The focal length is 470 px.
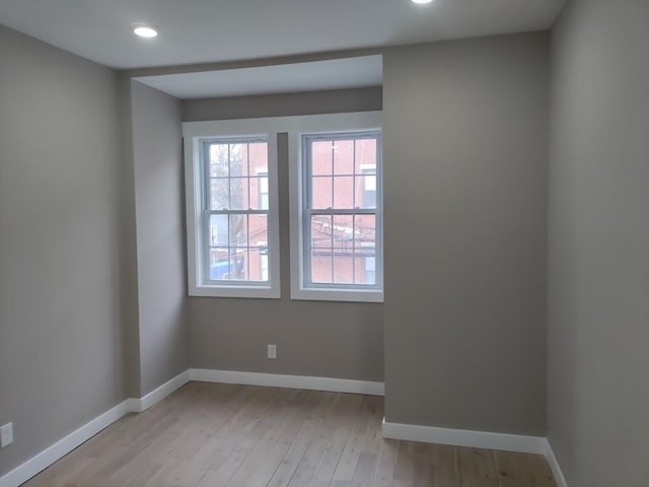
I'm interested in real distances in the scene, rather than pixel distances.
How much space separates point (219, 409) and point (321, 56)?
8.71ft

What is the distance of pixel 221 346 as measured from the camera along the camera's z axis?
4.10 meters

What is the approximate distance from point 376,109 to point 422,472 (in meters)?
2.58

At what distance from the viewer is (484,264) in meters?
2.86

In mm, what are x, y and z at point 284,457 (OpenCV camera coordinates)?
(-245, 1307, 2848)

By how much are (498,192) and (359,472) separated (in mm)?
1837

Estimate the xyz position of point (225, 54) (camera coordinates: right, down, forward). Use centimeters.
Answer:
(-65, -124, 304)

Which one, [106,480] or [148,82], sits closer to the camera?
[106,480]

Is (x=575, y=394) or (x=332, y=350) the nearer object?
(x=575, y=394)

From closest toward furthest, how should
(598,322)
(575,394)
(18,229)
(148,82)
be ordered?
(598,322)
(575,394)
(18,229)
(148,82)

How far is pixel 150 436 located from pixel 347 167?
8.10 ft

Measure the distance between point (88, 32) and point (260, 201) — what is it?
1.80 m

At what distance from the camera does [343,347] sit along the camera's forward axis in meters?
3.82

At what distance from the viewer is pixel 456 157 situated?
2854 millimetres

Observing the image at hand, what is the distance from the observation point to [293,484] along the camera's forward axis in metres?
2.55

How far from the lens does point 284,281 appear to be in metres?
3.94

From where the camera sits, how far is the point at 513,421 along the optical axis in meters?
2.87

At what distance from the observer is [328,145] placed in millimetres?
3895

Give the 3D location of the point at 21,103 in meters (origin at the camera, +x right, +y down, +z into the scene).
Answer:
(-1.72, -0.79, 2.65)

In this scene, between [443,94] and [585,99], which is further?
[443,94]

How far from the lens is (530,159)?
2758mm

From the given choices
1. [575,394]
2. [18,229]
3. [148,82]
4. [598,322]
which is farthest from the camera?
[148,82]

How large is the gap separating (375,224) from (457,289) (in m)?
1.10
